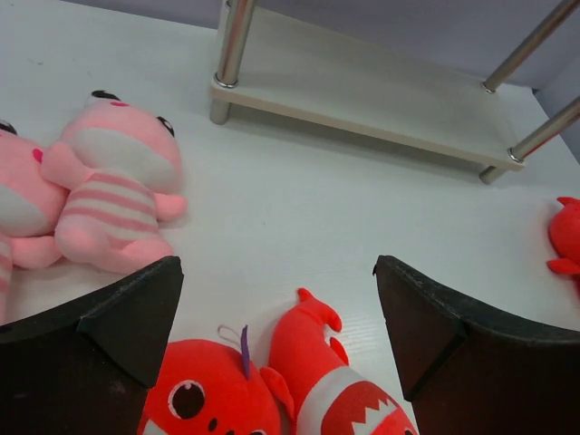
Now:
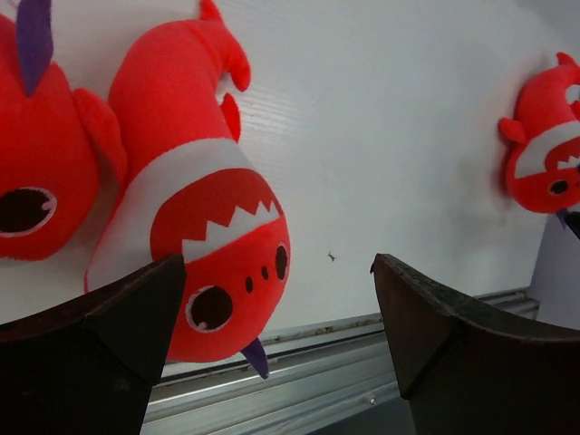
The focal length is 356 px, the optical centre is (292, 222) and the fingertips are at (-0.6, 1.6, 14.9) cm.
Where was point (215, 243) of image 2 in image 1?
out of view
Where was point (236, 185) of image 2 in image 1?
[359, 393]
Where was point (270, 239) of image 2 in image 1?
[396, 425]
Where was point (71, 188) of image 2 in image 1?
[271, 427]
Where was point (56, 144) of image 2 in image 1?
[262, 402]
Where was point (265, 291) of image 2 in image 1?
out of view
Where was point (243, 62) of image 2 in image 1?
[333, 315]
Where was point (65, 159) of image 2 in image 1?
[266, 409]
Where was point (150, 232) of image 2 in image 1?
out of view
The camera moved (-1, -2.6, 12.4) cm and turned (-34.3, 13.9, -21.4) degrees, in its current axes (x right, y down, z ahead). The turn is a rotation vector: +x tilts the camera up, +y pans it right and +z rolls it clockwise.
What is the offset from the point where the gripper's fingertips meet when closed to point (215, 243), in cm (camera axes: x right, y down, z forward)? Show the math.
Same point in image 1: out of view, so can't triangulate
Depth by eye ≈ 16.3 cm
Right of the camera = (x - centre x) · depth / focal length = (215 - 292) · 16.3 / 356 = -3.5 cm
Down from the camera = (y - centre y) · depth / focal length = (243 - 222) · 16.3 / 356 = 1.0 cm
Offset = (right, down, depth) - fingertips = (-3.5, 1.0, 16.3) - (-0.6, 1.6, 14.9) = (-2.9, -0.6, 1.4) cm
Is that point where the fingertips would close? maybe
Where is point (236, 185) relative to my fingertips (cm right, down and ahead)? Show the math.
Same point in image 1: (359, 393)
Lens distortion: small, but the point shifts too little to triangulate reliably
Depth by eye ≈ 17.3 cm
Right of the camera = (x - centre x) · depth / focal length = (236 - 292) · 17.3 / 356 = -2.7 cm
Down from the camera = (y - centre y) · depth / focal length = (185 - 222) · 17.3 / 356 = -1.8 cm
Offset = (right, down, depth) - fingertips = (-2.7, -1.8, 17.3) - (-0.6, 1.6, 14.9) = (-2.1, -3.4, 2.4) cm
Is that point where the fingertips would close? no
